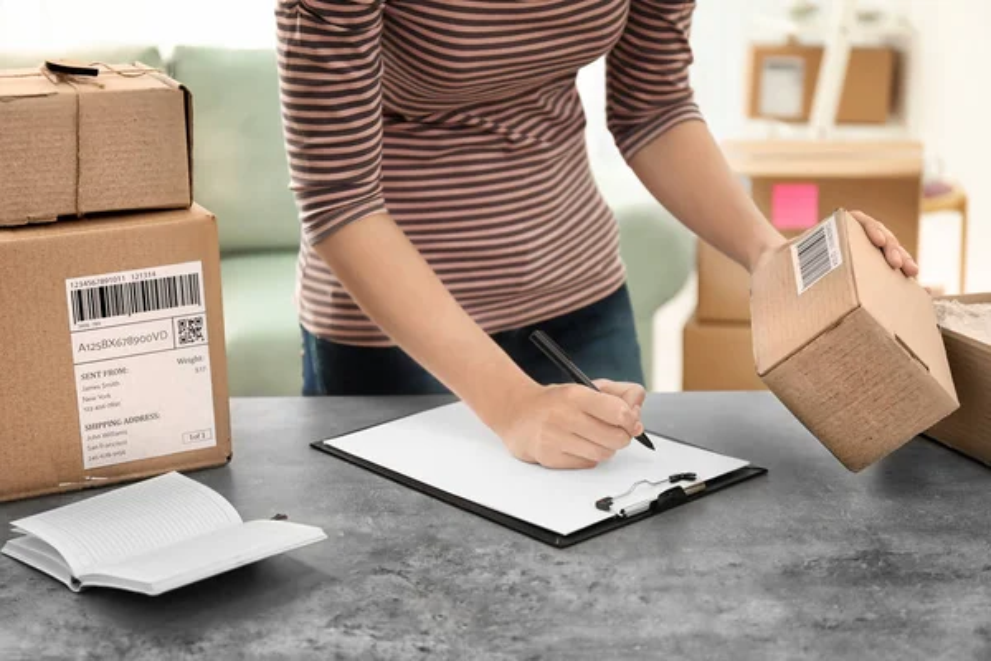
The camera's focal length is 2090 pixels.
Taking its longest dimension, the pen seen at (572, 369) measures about 0.14 m.
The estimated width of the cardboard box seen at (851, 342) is 0.13 m.
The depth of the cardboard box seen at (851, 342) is 1.50 m.
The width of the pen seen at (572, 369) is 0.01 m.
